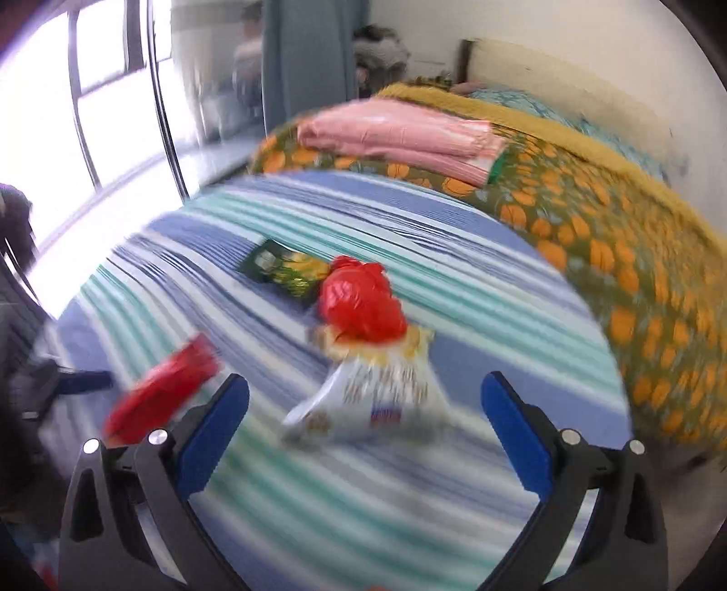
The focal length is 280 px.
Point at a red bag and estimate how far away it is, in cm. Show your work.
Pixel: (357, 300)
Endpoints: (320, 291), (400, 309)
Size in the image = √((400 - 320)² + (309 - 291)²) = 82 px
Physical size ≈ 5.0 cm
Distance = focal length × physical size / size in the image = 280 × 5.0 / 82 = 17.1 cm
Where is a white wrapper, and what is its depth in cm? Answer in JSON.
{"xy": [382, 390], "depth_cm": 13.4}
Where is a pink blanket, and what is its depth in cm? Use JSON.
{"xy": [375, 128], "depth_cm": 39.5}
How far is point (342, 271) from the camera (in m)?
0.175
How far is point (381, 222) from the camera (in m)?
0.311
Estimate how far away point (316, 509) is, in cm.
12.7
